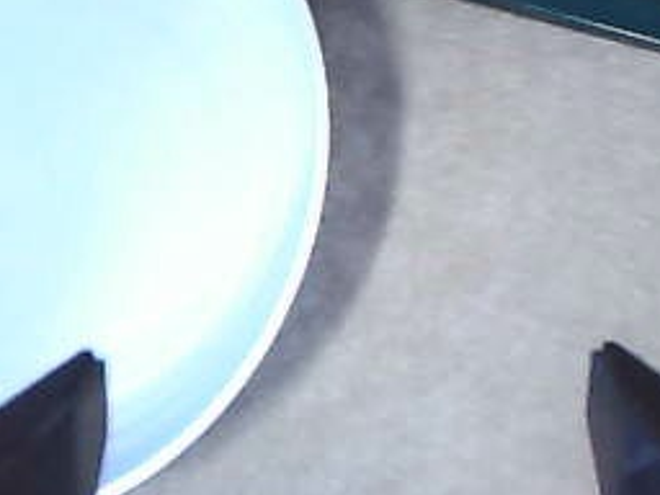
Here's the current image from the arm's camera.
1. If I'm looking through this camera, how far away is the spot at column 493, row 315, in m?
I'd say 0.30 metres.
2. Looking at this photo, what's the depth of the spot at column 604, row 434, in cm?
Depth: 11 centimetres.
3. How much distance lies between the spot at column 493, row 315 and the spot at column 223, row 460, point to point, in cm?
My estimate is 8 centimetres.
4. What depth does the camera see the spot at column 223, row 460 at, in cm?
It's about 32 centimetres away.
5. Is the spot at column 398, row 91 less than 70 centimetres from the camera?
yes
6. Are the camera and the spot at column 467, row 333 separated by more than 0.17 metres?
yes
